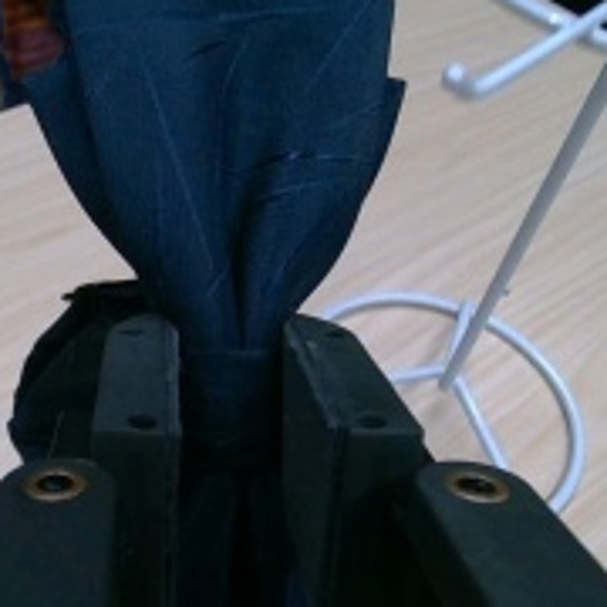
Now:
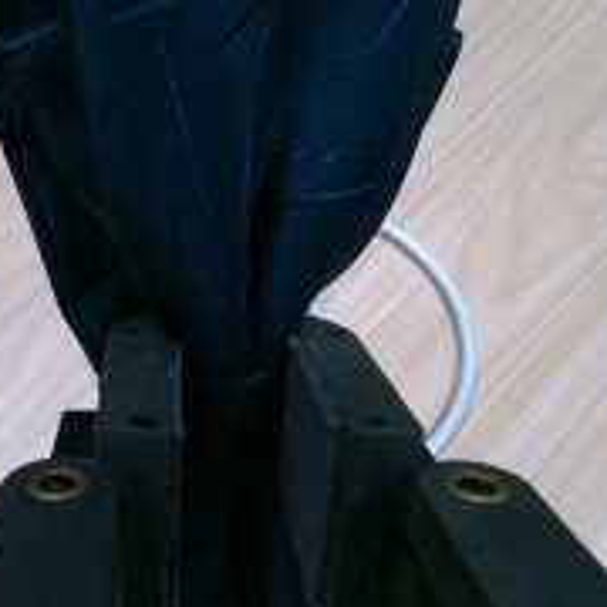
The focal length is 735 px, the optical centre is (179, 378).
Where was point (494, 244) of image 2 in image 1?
[606, 369]
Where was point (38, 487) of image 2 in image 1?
on the gripper
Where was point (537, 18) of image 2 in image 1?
out of view
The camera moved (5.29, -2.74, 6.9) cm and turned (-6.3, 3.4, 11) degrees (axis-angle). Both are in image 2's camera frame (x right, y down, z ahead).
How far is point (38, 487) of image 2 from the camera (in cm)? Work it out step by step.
Same point in image 1: it moves with the camera, so can't triangulate
Estimated depth ≈ 7.6 cm
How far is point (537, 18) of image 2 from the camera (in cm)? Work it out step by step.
Same point in image 1: out of view, so can't triangulate
Estimated depth ≈ 36.7 cm
